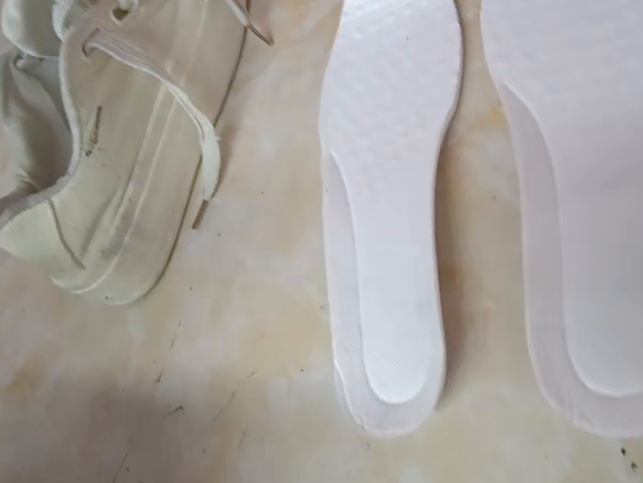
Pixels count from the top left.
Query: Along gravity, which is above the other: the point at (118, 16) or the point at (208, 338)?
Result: the point at (118, 16)
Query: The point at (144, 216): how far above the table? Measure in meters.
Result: 0.028 m
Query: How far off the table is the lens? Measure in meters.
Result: 0.239 m
